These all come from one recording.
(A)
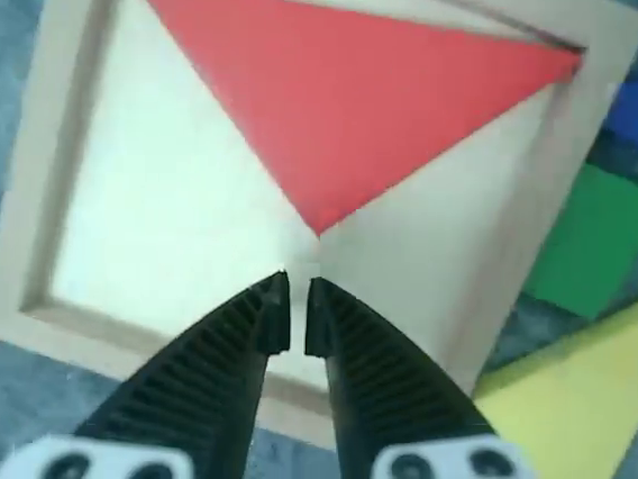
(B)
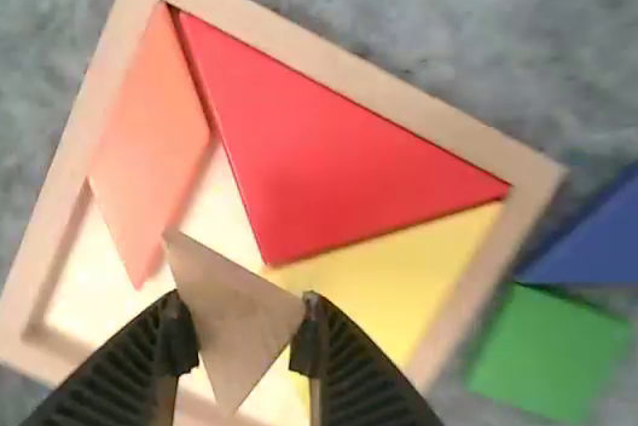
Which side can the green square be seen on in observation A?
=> right
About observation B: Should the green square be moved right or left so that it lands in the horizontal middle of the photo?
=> left
